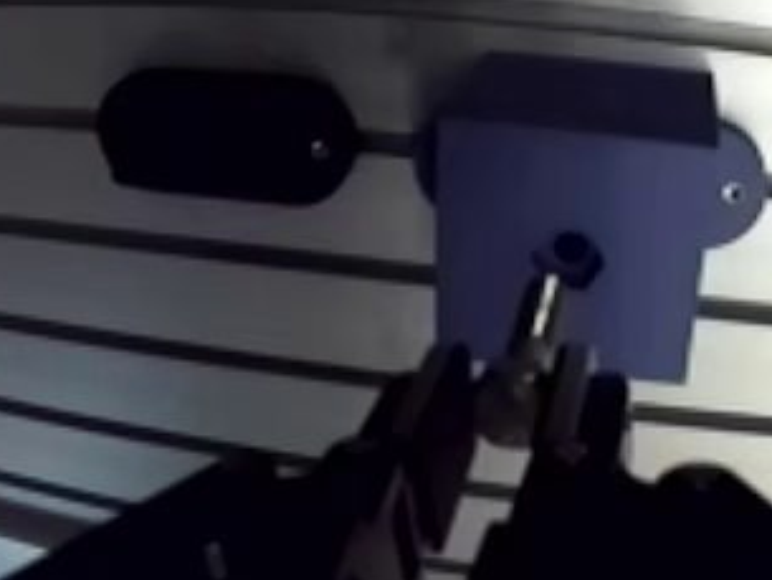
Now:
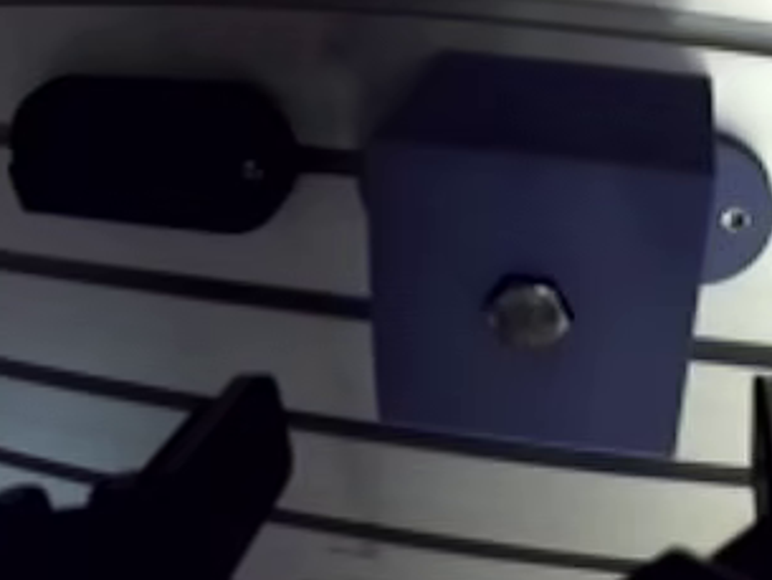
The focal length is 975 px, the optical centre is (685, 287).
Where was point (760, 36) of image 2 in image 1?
[756, 39]
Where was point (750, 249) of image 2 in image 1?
[746, 218]
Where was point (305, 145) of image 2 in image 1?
[365, 129]
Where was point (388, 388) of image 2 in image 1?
[446, 326]
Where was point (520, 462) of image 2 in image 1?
hidden
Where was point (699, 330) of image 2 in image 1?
[703, 289]
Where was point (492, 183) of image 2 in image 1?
[540, 152]
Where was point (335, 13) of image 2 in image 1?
[395, 17]
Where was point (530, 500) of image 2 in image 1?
hidden
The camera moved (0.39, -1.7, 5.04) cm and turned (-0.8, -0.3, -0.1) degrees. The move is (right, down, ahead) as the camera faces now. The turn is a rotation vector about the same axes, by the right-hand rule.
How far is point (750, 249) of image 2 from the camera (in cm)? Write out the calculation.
Same point in image 1: (746, 218)
Lens distortion: small
With the camera's turn undone = (746, 218) rotated by (0.8, 0.3, 0.1) degrees = (751, 204)
Parallax in y = 204 - 249 = -45 px
Pixels from centre = 204 - 287 = -83 px
Depth = (focal length * move down - pixels from centre * move ahead) / parallax = (975 * (-1.7) - (-83) * 5.04) / (-45) = (-1657.5 - (-418.32)) / (-45) = -1239.18 / (-45) = 27.5 cm
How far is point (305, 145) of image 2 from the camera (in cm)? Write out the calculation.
Same point in image 1: (365, 129)
Lens distortion: too large to triangulate
Depth by eye: about 27.3 cm
